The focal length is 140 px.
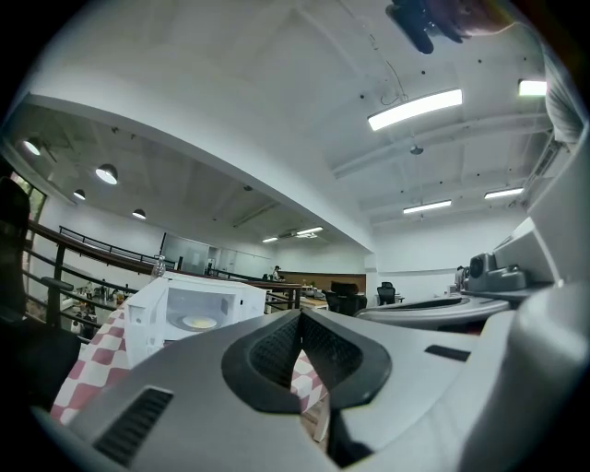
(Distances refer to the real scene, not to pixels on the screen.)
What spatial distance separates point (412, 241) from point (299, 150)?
427.4cm

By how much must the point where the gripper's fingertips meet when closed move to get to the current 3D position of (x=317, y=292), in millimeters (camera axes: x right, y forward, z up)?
(384, 2338, -924)

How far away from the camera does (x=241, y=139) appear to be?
146.0 centimetres

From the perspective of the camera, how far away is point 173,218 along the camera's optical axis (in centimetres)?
428.3

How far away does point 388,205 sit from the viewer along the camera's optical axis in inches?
139.86

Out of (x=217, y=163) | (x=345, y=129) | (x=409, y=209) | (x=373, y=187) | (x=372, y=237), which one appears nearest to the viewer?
(x=217, y=163)

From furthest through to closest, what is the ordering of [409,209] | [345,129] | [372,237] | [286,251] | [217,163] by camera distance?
[286,251] > [372,237] > [409,209] > [345,129] > [217,163]

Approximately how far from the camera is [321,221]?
8.373 ft

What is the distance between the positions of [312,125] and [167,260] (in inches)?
250.11

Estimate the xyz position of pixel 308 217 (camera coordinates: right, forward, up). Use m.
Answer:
(0.212, 2.398, 0.390)

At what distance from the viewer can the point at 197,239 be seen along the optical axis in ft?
16.13

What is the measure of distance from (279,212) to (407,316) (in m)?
5.19

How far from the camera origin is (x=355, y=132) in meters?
2.12

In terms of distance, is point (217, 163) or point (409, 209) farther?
point (409, 209)

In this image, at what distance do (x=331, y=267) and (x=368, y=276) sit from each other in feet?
4.55

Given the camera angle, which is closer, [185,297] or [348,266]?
[185,297]

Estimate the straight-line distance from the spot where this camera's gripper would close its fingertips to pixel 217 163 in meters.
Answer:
1.72

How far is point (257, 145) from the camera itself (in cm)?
163.4

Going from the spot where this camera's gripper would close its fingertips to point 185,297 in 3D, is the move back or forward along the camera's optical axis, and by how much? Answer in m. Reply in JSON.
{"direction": "forward", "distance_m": 0.487}

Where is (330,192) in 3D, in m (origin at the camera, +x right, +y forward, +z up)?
(0.722, 2.807, 0.998)

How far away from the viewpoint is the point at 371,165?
248.8 centimetres

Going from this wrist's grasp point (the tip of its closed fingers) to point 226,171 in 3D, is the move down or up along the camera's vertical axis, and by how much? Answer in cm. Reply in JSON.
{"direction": "up", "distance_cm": 83.8}

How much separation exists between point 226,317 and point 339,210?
2921 mm

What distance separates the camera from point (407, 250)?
3764mm

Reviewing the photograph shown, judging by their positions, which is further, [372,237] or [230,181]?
[372,237]

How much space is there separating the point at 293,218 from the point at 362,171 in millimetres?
3249

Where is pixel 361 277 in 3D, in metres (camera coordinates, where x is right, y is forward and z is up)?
(2.314, 4.568, -1.360)
